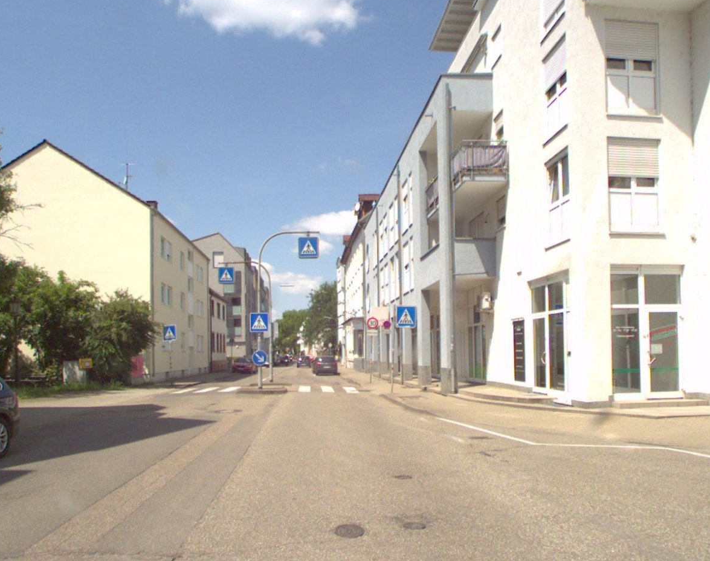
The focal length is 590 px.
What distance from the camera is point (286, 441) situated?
10.3m

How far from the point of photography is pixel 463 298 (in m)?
24.1

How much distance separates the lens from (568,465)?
7725 millimetres

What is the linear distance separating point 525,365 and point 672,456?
878 cm

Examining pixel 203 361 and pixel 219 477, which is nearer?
pixel 219 477

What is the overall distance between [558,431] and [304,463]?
5.87m

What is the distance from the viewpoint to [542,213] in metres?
16.4

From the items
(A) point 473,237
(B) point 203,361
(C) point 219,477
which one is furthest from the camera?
(B) point 203,361

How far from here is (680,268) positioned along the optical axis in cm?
1451

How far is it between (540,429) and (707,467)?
4408 mm

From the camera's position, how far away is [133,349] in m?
28.0

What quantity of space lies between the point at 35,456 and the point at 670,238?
1426 centimetres

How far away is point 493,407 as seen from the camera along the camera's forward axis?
51.1 feet

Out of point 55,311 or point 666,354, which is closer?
point 666,354

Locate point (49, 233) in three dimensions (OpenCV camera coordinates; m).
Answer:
(-16.69, -2.48, 31.65)

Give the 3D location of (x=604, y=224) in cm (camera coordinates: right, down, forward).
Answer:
(578, -123, 1417)

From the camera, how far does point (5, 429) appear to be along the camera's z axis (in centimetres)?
879

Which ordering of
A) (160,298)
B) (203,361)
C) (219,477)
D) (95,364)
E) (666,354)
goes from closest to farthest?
(219,477)
(666,354)
(95,364)
(160,298)
(203,361)

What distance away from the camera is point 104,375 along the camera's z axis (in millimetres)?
26917

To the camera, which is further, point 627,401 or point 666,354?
point 666,354

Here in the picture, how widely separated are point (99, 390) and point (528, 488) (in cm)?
2452

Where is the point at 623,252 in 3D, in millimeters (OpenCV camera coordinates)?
(6243, -584, 14178)

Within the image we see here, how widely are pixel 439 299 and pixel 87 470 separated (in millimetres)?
17872
